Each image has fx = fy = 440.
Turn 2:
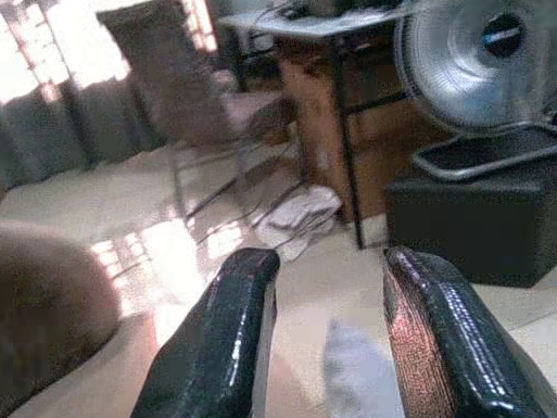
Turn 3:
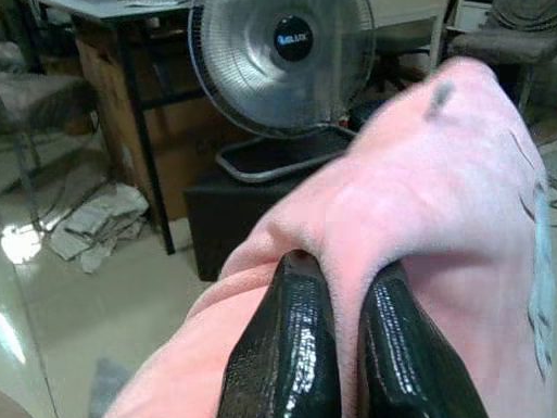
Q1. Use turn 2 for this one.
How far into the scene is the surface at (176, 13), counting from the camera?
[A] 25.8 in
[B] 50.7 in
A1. B

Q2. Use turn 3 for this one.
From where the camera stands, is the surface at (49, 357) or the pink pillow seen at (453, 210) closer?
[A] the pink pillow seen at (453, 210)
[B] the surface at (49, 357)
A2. A

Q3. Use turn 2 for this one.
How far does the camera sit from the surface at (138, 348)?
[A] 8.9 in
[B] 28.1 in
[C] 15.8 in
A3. B

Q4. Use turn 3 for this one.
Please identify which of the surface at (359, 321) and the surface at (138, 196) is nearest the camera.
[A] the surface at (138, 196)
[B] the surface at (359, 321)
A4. B

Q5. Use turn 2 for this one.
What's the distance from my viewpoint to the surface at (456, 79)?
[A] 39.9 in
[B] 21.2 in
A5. A

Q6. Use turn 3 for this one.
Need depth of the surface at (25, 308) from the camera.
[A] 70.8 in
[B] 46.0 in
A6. B

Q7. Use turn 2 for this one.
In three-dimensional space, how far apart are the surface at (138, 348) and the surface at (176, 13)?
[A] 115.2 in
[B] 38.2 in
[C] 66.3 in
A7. B

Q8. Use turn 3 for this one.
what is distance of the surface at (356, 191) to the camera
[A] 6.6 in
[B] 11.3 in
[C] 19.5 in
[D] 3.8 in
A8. D

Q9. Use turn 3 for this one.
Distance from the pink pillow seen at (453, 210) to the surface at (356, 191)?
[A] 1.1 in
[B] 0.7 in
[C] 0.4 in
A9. A

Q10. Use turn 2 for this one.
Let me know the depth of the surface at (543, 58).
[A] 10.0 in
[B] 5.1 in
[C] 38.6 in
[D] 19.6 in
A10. C

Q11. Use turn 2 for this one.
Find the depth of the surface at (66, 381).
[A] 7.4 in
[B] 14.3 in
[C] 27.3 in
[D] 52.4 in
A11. C

